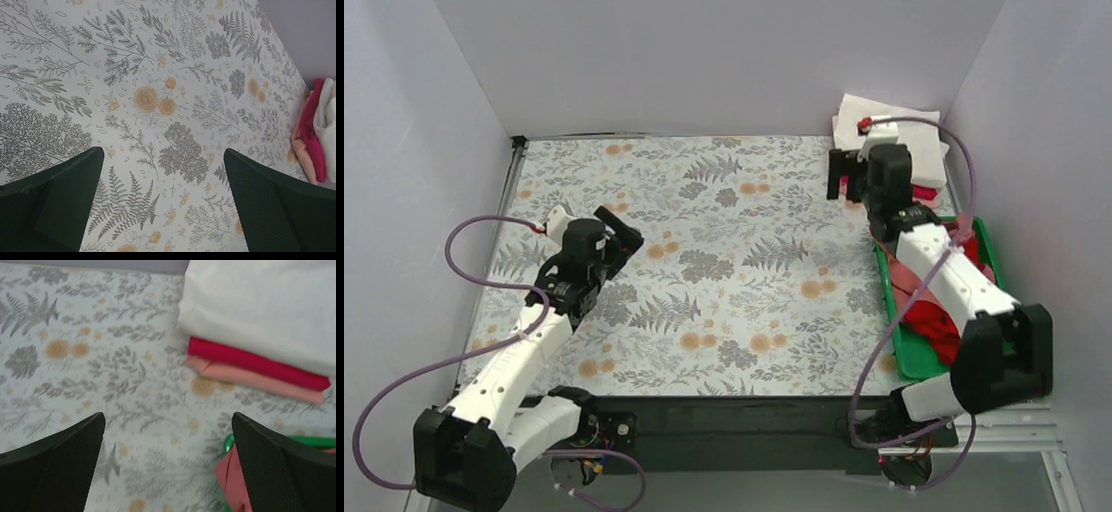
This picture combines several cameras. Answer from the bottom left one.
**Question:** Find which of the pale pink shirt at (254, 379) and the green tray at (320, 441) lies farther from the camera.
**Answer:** the pale pink shirt

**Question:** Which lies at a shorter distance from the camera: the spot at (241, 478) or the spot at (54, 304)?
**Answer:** the spot at (241, 478)

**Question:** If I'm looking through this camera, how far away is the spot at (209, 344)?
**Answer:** approximately 329 millimetres

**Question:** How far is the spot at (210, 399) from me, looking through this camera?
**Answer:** approximately 367 millimetres

